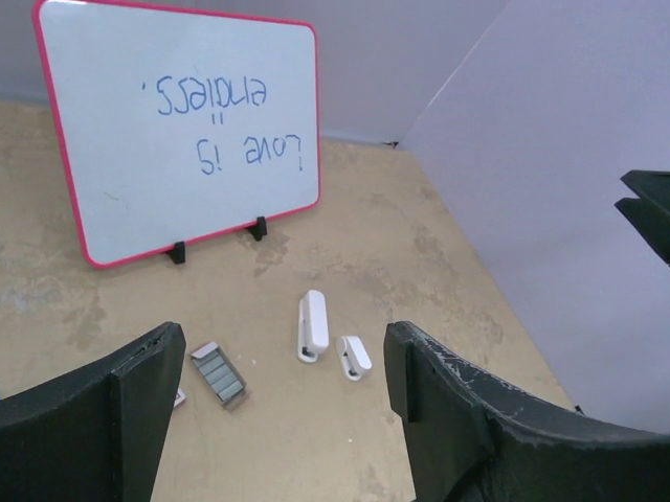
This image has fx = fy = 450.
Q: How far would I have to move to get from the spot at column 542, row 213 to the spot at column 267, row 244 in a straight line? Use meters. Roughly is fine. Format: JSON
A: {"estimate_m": 0.56}
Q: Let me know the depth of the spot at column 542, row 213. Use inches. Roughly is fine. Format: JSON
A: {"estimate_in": 36}
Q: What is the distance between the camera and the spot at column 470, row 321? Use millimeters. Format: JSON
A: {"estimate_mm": 885}
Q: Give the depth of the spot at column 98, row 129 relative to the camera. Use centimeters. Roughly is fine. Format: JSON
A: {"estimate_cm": 50}
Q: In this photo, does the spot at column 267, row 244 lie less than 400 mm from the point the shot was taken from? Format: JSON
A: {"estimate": false}
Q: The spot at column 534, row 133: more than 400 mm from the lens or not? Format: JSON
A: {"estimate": true}
